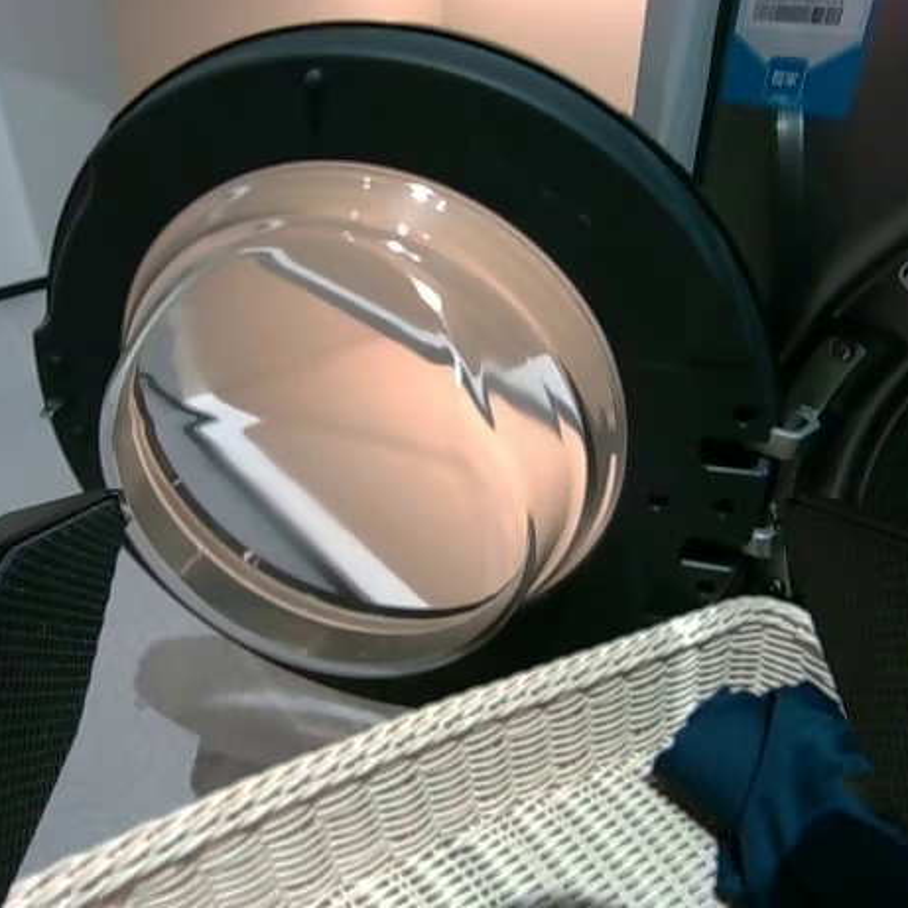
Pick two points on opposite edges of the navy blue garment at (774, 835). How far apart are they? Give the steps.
Real span ~ 7.2 cm
Opposite edges: (717, 871), (857, 786)
Apparent span = sqrt((857 - 717)**2 + (871 - 786)**2) = 164 px
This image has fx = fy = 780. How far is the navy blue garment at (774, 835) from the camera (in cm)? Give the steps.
Distance from the camera = focal length * real span / apparent span = 780 * 7.2 / 164 = 34.2 cm
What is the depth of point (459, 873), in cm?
33.3
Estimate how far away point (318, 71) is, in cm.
34.1
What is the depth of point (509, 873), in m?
0.336
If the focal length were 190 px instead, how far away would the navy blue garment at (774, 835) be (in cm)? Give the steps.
Distance from the camera = focal length * real span / apparent span = 190 * 7.2 / 164 = 8.3 cm
